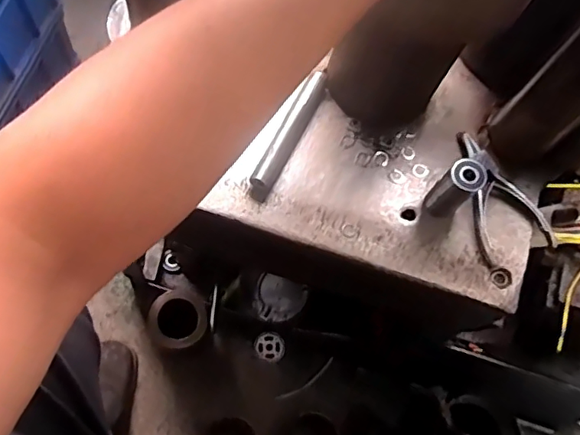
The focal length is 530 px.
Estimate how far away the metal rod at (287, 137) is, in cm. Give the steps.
Edge pixels: (324, 71), (252, 198)
Real span ≈ 14.7 cm
Span in pixels = √((324 - 252)² + (198 - 71)²) = 146 px
Distance from the camera = focal length × real span / span in pixels = 530 × 14.7 / 146 = 53.4 cm
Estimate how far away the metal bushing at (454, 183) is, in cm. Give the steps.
Edge pixels: (479, 162), (431, 215)
Real span ≈ 6.7 cm
Span in pixels = √((479 - 431)² + (215 - 162)²) = 72 px
Distance from the camera = focal length × real span / span in pixels = 530 × 6.7 / 72 = 49.3 cm
